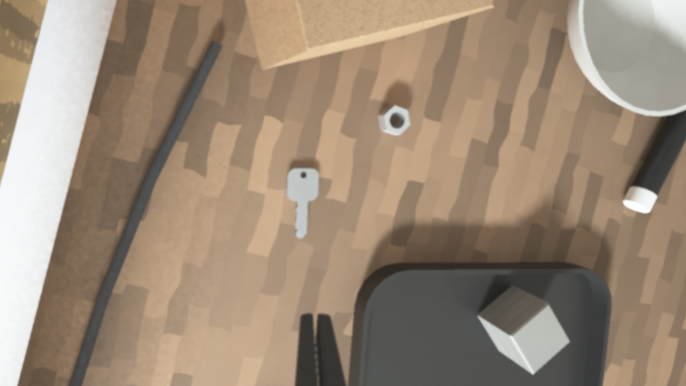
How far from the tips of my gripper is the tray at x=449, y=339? It measures 23.3 cm.
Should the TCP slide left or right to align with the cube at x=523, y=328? Right, no doubt.
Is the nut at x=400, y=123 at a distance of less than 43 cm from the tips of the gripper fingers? yes
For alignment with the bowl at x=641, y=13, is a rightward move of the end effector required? yes
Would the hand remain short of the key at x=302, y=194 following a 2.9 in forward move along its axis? yes
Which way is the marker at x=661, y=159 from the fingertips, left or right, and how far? 25.6 cm to the right, approximately.
